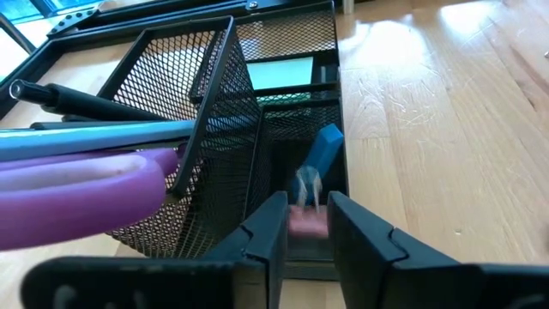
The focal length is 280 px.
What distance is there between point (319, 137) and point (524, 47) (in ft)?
0.665

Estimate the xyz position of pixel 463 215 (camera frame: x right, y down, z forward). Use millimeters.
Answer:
(106, 33, 157)

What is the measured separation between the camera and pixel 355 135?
20.7 centimetres

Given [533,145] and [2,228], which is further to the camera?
[533,145]

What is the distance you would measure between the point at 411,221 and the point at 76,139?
16.4 centimetres

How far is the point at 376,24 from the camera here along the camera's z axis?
0.289 meters

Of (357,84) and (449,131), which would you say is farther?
(357,84)

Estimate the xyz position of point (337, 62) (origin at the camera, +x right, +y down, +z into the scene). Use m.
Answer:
(0.053, -0.083, 0.242)

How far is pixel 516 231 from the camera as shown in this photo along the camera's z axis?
146mm

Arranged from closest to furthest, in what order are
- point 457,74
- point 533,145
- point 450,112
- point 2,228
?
1. point 2,228
2. point 533,145
3. point 450,112
4. point 457,74

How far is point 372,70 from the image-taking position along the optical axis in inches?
9.68

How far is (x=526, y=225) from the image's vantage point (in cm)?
14.7

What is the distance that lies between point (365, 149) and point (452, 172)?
2.17 inches

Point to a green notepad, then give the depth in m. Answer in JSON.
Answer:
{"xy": [279, 73], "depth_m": 0.248}

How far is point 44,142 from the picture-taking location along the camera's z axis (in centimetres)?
6.7

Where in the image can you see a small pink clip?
(307, 222)

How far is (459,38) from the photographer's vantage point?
248 millimetres

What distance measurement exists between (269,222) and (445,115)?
183 mm

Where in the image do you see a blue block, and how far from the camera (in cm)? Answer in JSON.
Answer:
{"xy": [323, 148], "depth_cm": 15.9}

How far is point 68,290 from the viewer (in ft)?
0.116
